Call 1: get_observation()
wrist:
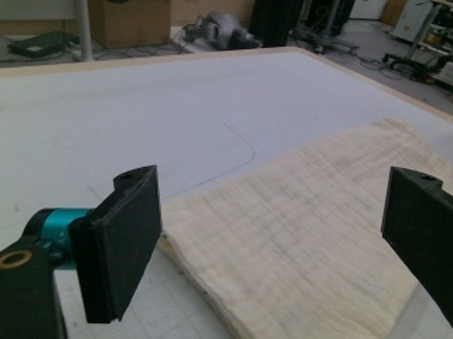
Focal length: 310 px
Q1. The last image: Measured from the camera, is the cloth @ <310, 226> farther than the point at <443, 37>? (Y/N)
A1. N

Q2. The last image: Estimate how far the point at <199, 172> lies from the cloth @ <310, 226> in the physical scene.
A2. 96 mm

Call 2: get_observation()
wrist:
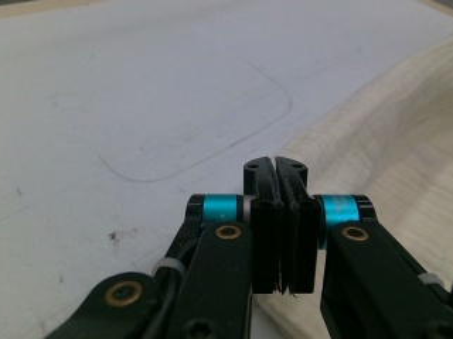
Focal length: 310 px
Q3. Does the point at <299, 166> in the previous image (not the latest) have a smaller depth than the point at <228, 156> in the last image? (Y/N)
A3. N

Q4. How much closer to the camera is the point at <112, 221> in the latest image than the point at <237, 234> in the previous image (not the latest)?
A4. 49 mm

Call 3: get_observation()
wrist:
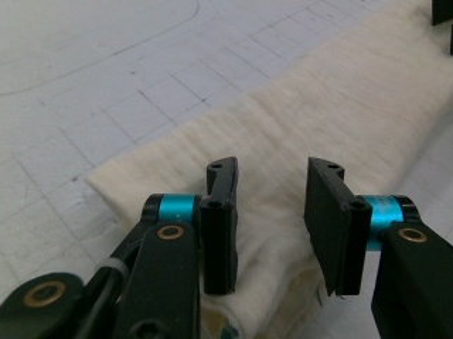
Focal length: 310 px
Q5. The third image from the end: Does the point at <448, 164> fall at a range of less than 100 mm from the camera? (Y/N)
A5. N

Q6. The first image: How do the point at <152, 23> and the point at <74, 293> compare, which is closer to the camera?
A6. the point at <74, 293>

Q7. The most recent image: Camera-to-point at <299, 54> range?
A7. 186 mm

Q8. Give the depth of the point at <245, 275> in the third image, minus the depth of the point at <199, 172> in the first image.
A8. -165 mm

